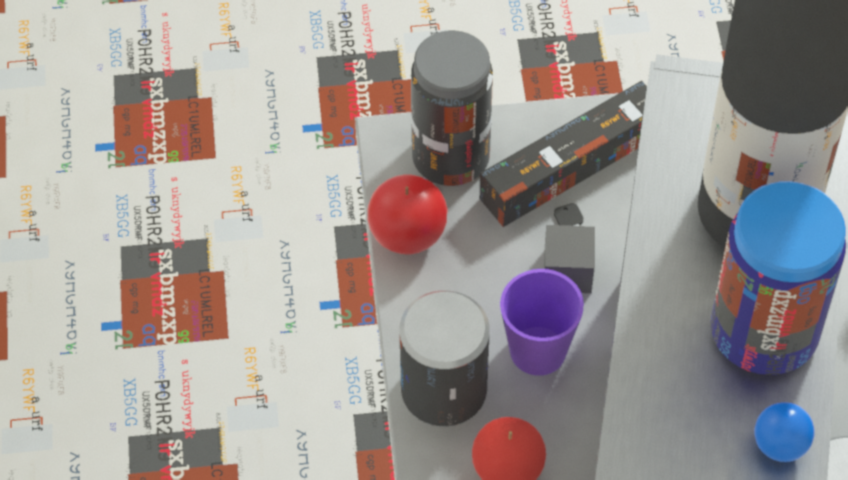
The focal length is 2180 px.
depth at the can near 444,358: 1.76 m.
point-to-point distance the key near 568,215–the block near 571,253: 0.08 m.
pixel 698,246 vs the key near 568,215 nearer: Pixel 698,246.
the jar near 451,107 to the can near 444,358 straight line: 0.24 m.
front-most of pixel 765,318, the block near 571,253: Pixel 765,318.
